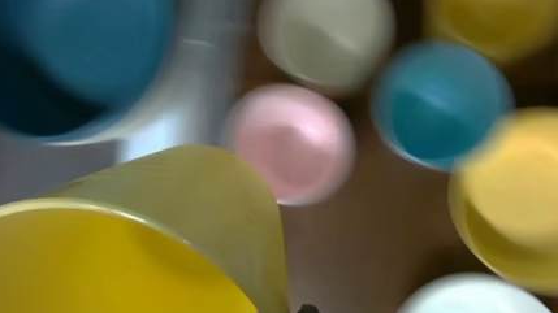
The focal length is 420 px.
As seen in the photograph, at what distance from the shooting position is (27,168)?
397 mm

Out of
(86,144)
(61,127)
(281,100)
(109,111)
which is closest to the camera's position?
(281,100)

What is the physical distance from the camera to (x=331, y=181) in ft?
0.906

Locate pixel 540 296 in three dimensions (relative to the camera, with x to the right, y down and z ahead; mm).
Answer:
(201, 108, 312)

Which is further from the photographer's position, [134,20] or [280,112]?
[134,20]

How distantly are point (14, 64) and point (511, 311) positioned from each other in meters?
0.424

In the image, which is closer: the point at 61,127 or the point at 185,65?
the point at 61,127

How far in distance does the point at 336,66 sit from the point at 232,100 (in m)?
0.114

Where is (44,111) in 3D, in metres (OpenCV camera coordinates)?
(-0.183, -0.035, 0.334)

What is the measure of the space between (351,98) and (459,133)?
100mm

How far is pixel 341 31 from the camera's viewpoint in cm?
30.3

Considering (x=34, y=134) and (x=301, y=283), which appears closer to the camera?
(x=34, y=134)

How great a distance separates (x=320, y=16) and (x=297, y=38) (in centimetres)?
2.7

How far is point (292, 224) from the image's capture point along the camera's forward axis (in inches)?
13.82

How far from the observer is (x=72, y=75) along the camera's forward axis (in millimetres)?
364

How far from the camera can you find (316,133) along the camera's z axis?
0.971 feet

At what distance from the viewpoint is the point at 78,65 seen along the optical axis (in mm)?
365

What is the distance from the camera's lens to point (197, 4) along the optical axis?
38.6 cm

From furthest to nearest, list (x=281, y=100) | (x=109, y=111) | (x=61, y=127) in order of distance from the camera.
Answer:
1. (x=109, y=111)
2. (x=61, y=127)
3. (x=281, y=100)

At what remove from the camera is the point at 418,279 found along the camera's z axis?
12.94 inches

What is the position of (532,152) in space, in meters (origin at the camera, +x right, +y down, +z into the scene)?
(0.197, -0.003, 0.324)

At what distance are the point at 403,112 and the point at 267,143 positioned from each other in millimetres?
97

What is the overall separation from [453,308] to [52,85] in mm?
369
